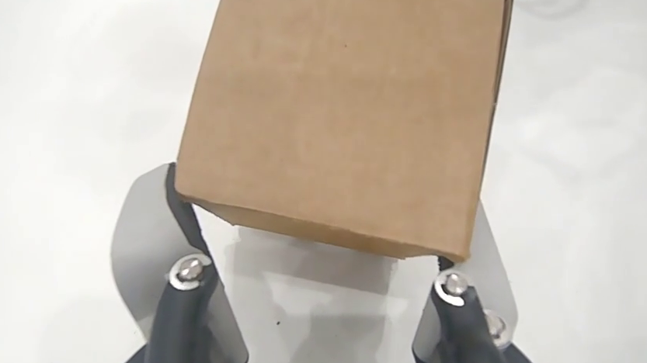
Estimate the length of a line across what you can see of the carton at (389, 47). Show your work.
Actual size ≈ 7.9 cm
Opposite edges: (216, 12), (500, 70)
Size in pixels = √((500 - 216)² + (70 - 12)²) = 290 px
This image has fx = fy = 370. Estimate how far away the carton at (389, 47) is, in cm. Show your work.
Depth = focal length × actual size / size in pixels = 370 × 7.9 / 290 = 10.1 cm
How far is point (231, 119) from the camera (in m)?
0.095
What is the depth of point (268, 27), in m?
0.101
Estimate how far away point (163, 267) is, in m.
0.089
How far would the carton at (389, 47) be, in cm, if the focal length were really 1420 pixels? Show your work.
Depth = focal length × actual size / size in pixels = 1420 × 7.9 / 290 = 38.7 cm
